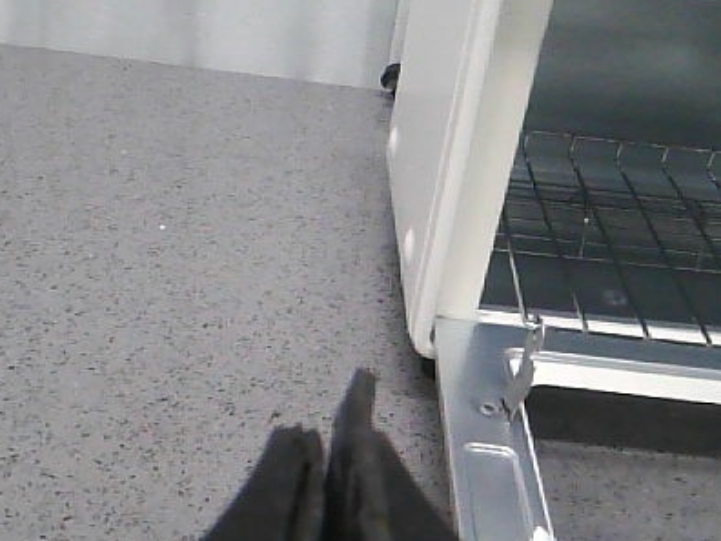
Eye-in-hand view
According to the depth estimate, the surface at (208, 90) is 69.9 cm from the camera.
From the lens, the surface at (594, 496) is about 35.9 cm away.
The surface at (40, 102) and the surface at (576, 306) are 41.8 cm apart.
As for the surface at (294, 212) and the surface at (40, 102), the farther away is the surface at (40, 102).
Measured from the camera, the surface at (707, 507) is 36.3 cm away.
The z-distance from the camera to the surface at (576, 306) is 40.4 cm.
